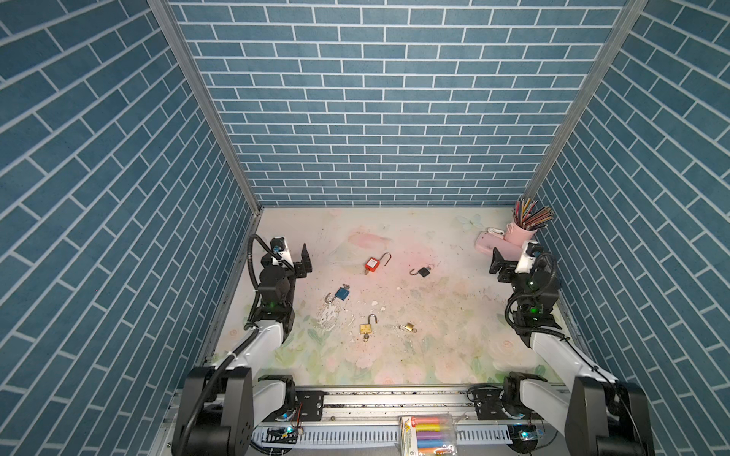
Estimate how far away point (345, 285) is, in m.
0.985
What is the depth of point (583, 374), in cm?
46.0
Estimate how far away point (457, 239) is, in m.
1.123
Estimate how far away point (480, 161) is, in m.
1.086
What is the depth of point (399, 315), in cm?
92.4
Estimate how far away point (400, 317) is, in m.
0.915
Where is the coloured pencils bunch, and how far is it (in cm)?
(526, 213), 105.9 cm
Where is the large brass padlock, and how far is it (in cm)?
(364, 328), 88.4 cm
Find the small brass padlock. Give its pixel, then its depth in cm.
(410, 327), 89.2 cm
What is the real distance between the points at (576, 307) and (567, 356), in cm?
54.0
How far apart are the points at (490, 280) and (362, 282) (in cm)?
46.1
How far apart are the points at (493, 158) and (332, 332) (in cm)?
87.1
